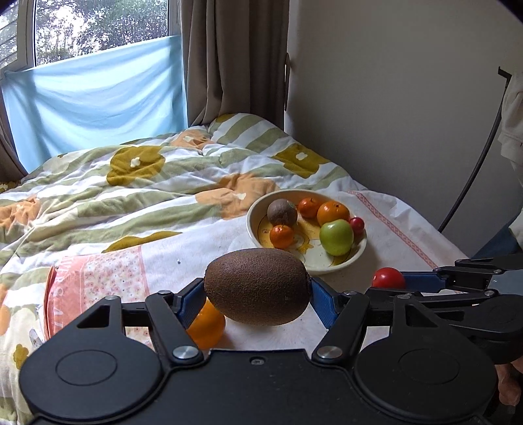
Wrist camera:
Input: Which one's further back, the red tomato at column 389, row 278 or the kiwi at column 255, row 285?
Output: The red tomato
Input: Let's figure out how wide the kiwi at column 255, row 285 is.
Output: About 5.9 cm
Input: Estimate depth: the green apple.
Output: About 34.7 cm
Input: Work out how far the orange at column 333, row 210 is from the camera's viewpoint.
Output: About 39.2 cm
